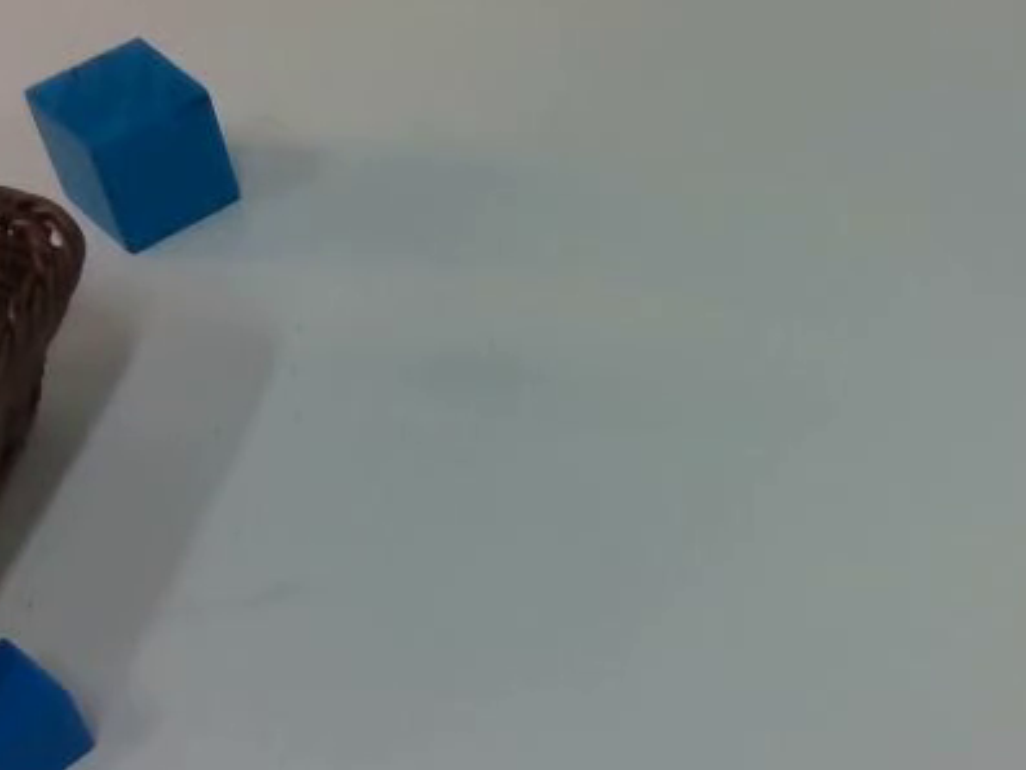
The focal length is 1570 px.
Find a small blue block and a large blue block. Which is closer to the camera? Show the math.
Small blue block: at (9, 724), depth ≈ 43.0 cm
Large blue block: at (130, 145), depth ≈ 57.3 cm
Compare the depths: 43.0 < 57.3
Closer: small blue block
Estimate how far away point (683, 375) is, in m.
0.56
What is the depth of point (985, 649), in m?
0.48
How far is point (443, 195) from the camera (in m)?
0.62
